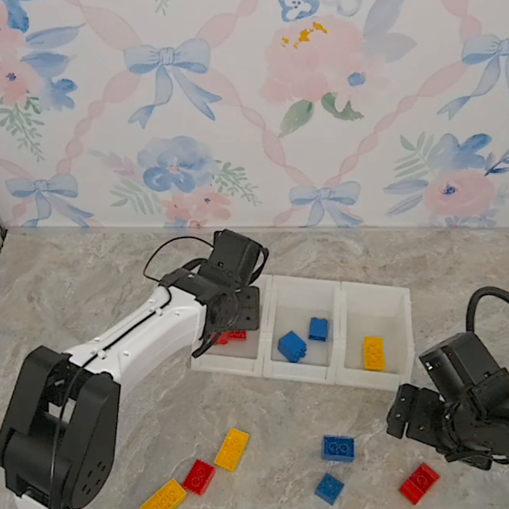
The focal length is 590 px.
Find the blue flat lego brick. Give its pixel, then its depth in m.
(335, 449), 0.914 m
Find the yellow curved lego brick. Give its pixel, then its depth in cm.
(375, 350), 102.7 cm
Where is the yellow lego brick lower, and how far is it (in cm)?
(156, 507), 85.6 cm
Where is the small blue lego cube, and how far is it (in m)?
(330, 488), 0.873 m
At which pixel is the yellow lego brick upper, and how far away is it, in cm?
(232, 450), 91.1 cm
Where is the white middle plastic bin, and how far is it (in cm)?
(304, 315), 108.8 cm
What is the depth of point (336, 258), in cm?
119.3
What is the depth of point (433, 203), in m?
1.22
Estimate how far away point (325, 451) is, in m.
0.91
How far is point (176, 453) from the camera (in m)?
0.93
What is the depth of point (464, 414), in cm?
64.3
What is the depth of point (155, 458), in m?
0.93
